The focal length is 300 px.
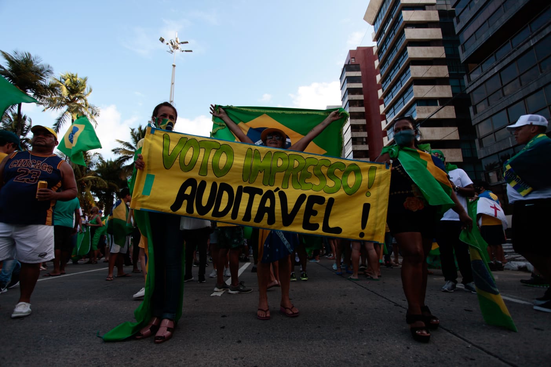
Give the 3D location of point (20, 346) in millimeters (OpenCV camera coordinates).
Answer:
(-1778, 1142, 2092)

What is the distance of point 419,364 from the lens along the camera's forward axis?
176cm

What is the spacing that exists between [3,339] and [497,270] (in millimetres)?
7915

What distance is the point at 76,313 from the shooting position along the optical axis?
120 inches

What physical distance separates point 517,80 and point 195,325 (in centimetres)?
2504

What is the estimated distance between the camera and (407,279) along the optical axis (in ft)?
7.86

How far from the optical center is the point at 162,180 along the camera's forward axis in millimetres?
2727

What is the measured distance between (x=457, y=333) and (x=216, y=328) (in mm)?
1894

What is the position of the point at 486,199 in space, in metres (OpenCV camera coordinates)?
(4.55, 0.35, 6.46)

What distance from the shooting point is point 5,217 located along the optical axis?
2955 millimetres

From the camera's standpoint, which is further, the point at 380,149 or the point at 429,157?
the point at 380,149

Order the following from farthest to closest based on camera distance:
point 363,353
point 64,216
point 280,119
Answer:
point 64,216
point 280,119
point 363,353

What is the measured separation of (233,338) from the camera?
226 centimetres

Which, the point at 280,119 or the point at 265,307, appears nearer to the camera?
the point at 265,307

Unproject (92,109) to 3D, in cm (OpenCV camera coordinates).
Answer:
(-1574, -638, 2569)

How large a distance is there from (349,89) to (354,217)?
54.6 metres

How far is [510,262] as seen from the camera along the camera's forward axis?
257 inches

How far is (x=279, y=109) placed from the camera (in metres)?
4.61

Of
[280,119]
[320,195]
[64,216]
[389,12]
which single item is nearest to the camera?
[320,195]

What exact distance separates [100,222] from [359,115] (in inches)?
1970

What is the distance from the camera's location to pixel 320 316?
285cm

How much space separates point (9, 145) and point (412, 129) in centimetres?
468

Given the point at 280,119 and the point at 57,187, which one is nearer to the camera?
the point at 57,187
